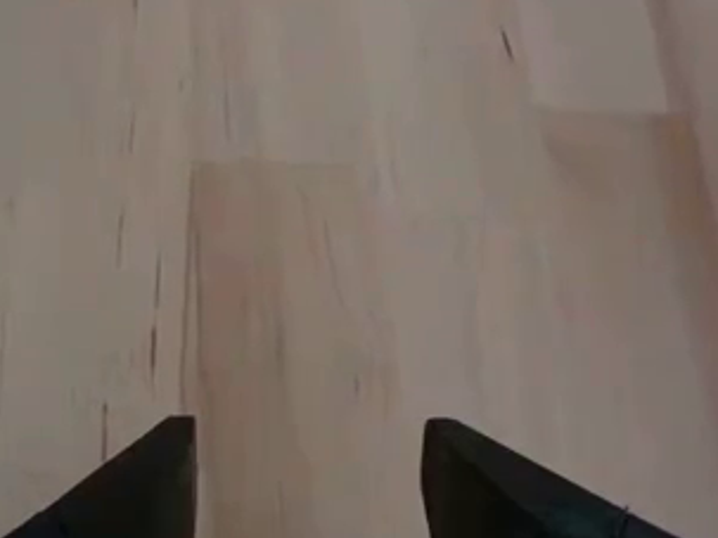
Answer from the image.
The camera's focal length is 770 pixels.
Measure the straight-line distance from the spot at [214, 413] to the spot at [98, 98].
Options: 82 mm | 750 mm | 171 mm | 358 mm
82 mm
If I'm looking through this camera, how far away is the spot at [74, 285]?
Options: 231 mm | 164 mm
164 mm
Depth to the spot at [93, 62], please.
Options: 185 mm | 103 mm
185 mm
